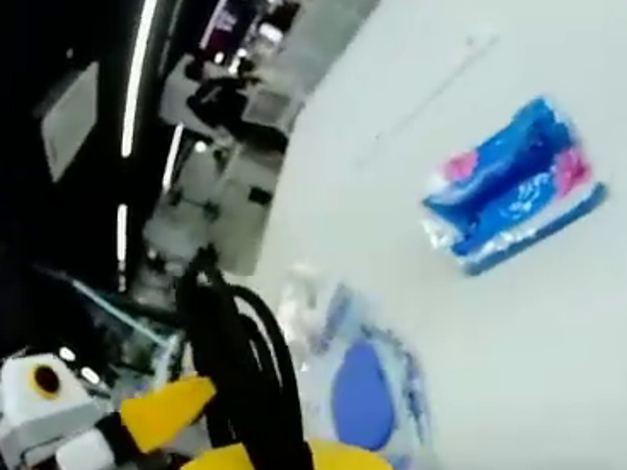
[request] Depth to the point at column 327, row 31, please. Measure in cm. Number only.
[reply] 100.3
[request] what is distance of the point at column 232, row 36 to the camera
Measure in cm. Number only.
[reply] 328.9
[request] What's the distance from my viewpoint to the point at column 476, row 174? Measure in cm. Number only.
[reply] 23.8
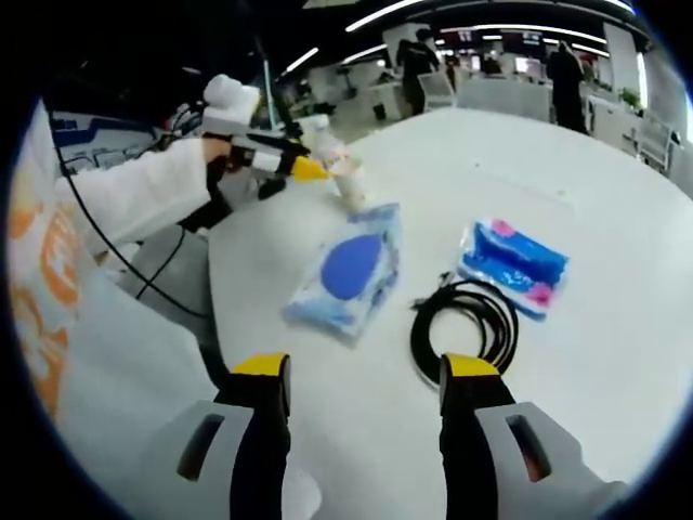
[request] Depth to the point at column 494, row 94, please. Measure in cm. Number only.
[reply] 73.5
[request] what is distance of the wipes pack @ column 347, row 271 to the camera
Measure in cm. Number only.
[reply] 30.4
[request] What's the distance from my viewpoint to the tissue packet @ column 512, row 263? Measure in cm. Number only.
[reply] 22.4
